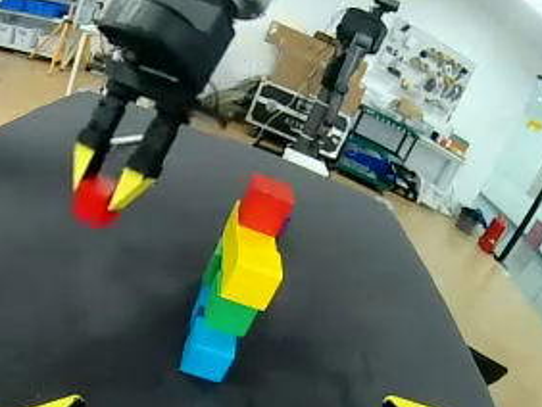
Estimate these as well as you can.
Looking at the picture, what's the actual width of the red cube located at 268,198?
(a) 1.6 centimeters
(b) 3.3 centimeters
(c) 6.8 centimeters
b

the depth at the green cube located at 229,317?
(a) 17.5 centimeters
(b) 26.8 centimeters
b

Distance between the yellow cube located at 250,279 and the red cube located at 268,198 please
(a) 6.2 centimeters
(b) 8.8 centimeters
a

